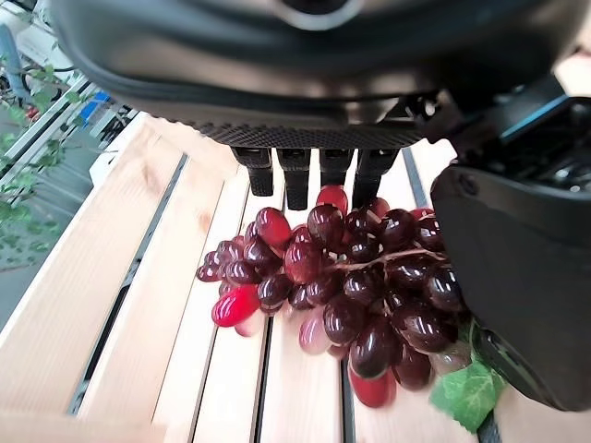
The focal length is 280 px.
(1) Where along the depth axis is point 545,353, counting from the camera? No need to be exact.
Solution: approximately 7 cm
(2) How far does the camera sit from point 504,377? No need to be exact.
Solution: approximately 9 cm
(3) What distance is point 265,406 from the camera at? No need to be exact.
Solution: approximately 18 cm
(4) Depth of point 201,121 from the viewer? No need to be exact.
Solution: approximately 6 cm
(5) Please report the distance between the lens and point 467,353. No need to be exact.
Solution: approximately 12 cm
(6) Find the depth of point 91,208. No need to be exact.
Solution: approximately 26 cm
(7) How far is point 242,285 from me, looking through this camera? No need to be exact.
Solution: approximately 16 cm
